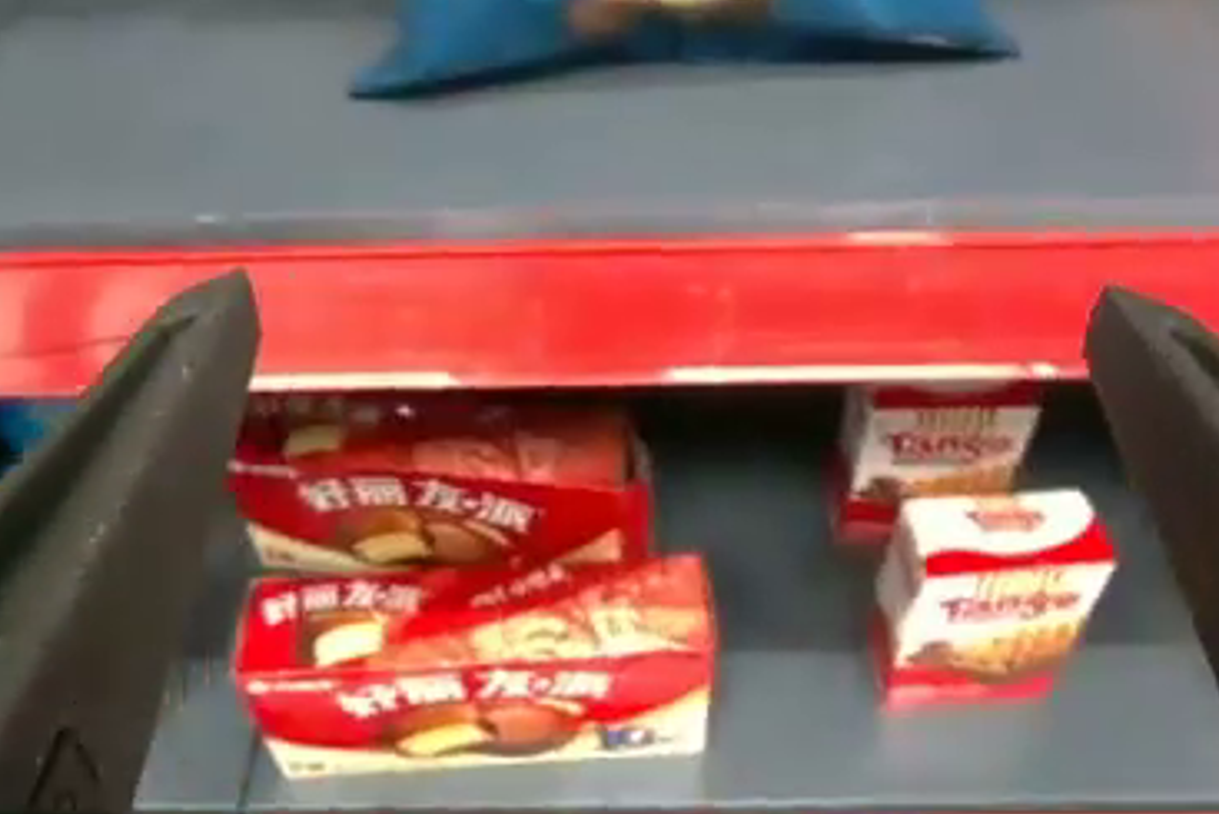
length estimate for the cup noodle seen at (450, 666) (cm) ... 23.3
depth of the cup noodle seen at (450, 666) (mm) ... 535
